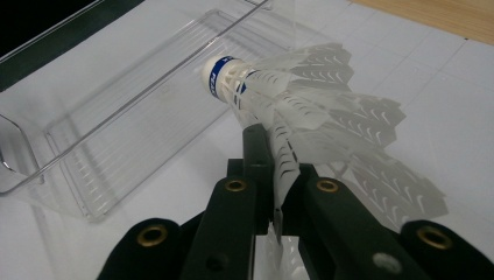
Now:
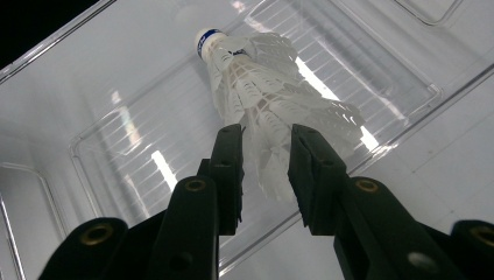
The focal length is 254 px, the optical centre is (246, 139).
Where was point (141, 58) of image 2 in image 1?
[105, 70]
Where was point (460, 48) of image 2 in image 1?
[306, 30]
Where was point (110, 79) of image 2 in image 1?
[80, 85]
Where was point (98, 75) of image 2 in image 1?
[72, 84]
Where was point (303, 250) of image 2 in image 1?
[214, 154]
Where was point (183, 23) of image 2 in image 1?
[136, 46]
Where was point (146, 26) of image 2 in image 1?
[110, 52]
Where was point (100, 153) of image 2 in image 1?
[68, 129]
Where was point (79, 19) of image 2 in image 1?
[61, 56]
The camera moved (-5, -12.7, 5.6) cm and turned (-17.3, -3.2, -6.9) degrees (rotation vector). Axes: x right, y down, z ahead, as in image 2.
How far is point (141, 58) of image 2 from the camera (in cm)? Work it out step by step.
Match in image 1: (105, 70)
Lens distortion: small
Corrected for the turn = (105, 70) rotated by (17.3, 3.2, 6.9) degrees = (119, -38)
Shift in y = -38 − 58 = -96 px
Pixels from centre = -38 − 139 = -177 px
Depth = (focal length × move down − pixels from centre × move ahead) / shift = (254 × (-12.7) − (-177) × 5.6) / (-96) = (-3225.8 − (-991.2)) / (-96) = -2234.6 / (-96) = 23.3 cm
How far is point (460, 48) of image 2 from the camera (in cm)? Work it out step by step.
Match in image 1: (306, 30)
Lens distortion: small
Corrected for the turn = (306, 30) rotated by (17.3, 3.2, 6.9) degrees = (356, -70)
Shift in y = -70 − 48 = -118 px
Pixels from centre = -70 − 139 = -209 px
Depth = (focal length × move down − pixels from centre × move ahead) / shift = (254 × (-12.7) − (-209) × 5.6) / (-118) = (-3225.8 − (-1170.4)) / (-118) = -2055.4 / (-118) = 17.4 cm
